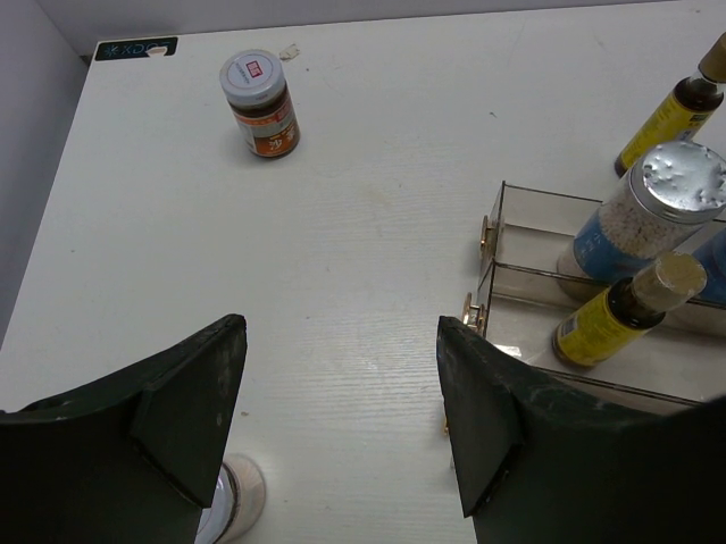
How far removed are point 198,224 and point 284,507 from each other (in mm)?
289

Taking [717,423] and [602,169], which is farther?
[602,169]

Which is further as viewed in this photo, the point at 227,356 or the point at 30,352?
the point at 30,352

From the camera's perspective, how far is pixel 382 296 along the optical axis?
1.392ft

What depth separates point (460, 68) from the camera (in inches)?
21.15

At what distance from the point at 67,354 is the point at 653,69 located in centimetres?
70.2

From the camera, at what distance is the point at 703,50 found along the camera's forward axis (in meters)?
0.526

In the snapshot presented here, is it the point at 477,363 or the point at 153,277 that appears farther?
the point at 153,277

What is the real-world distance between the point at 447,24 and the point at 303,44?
0.606ft

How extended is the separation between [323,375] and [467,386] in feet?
0.993

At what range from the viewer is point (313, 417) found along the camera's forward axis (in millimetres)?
382

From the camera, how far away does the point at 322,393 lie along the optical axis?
390mm

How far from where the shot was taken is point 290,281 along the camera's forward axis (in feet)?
1.432

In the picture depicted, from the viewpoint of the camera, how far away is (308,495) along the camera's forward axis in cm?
35.8

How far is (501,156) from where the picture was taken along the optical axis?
48.2 cm

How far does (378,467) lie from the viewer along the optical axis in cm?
36.3

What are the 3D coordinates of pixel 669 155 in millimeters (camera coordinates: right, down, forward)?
(199, -76, 291)

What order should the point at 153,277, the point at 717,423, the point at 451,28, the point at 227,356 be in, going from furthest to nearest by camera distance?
the point at 451,28
the point at 153,277
the point at 227,356
the point at 717,423

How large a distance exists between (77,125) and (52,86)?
0.076m

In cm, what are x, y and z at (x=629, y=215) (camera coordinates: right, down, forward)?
(18.1, -3.9, 30.4)

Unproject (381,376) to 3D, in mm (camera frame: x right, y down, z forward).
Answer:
(16, 92, 394)

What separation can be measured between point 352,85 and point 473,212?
0.221 meters

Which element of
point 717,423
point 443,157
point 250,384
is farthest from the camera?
point 443,157
